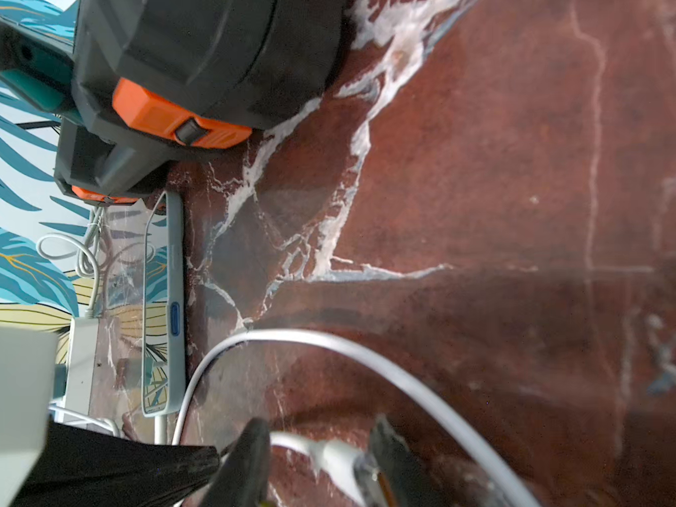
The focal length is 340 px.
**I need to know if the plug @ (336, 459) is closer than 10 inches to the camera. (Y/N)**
Y

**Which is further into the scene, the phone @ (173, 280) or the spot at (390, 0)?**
the phone @ (173, 280)

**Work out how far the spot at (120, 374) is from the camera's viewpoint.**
14.1 inches

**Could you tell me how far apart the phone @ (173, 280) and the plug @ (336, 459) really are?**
6.6 inches

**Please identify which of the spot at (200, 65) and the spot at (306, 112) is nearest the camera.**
the spot at (200, 65)

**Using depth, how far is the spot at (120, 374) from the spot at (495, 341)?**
16.0 inches

